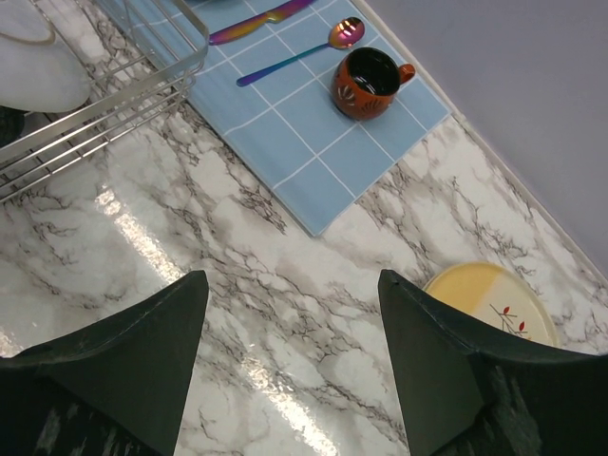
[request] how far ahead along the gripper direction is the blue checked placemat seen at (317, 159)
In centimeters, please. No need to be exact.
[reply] 28 cm.
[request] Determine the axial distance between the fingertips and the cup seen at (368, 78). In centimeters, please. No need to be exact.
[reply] 38 cm.
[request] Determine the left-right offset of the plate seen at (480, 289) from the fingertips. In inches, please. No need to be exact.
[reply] Right 9 in.
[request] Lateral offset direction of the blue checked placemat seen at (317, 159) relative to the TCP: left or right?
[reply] Right.
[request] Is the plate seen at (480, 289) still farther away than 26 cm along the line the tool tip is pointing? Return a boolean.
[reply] False
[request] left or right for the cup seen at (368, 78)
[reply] Right.
